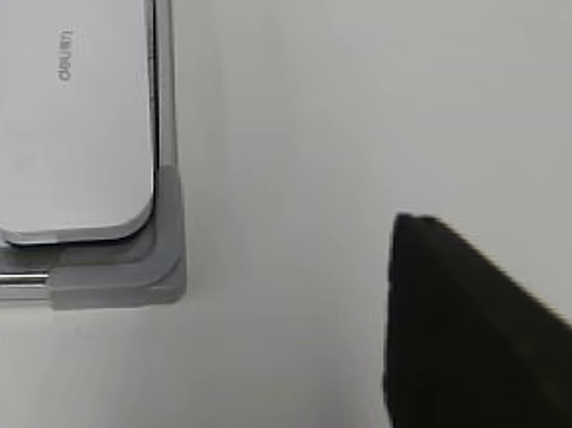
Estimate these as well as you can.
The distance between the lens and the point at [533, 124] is 42.0 centimeters.
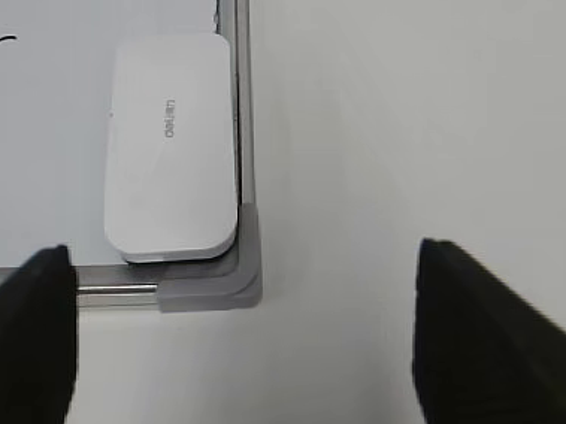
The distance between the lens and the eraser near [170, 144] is 37.3 centimeters.
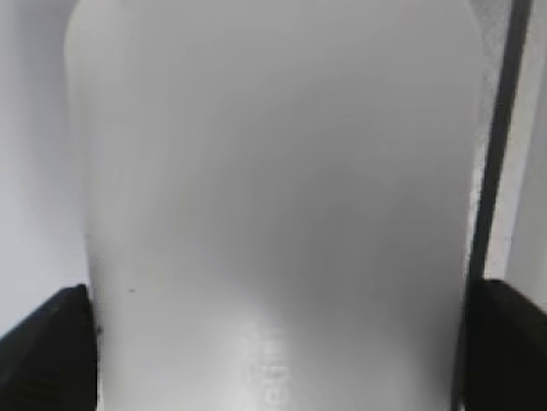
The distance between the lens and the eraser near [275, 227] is 10.6 centimeters.
